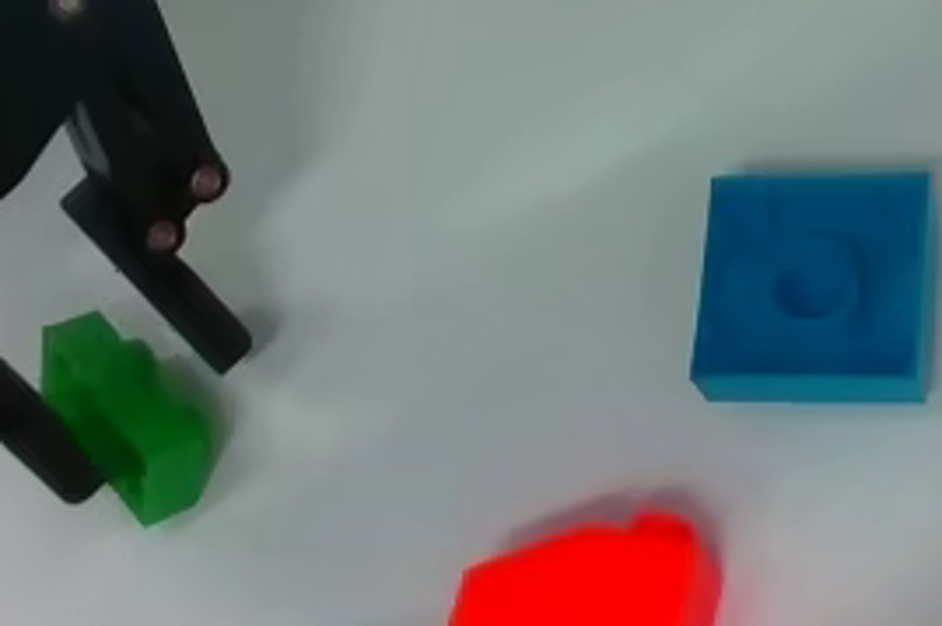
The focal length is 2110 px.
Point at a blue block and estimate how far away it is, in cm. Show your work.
Location: (821, 264)
Opposite edges: (702, 288), (933, 288)
Span in the image = 933 - 702 = 231 px
Actual span ≈ 3.3 cm
Depth = focal length · actual span / span in the image = 2110 · 3.3 / 231 = 30.1 cm
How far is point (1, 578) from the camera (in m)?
0.33
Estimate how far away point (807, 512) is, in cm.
29.5
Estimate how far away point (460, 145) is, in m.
0.34
